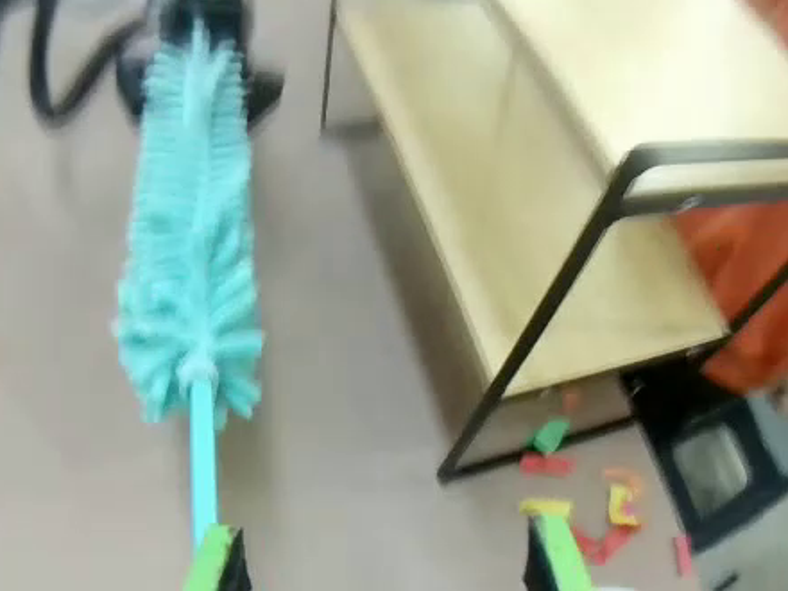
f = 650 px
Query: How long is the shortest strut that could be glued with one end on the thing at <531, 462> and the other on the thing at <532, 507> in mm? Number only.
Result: 23
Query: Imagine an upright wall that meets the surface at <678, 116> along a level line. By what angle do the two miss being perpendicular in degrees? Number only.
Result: 1
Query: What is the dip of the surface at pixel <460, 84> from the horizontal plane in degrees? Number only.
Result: 1
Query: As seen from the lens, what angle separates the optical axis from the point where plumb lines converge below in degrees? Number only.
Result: 33
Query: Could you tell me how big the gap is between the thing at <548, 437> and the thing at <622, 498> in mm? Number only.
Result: 61
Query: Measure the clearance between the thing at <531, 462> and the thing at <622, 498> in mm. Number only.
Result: 38
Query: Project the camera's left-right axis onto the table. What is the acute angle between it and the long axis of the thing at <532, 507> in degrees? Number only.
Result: 1
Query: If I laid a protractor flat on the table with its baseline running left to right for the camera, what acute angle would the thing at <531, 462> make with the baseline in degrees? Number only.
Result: 3
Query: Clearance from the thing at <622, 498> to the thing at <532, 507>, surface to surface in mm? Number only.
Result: 33
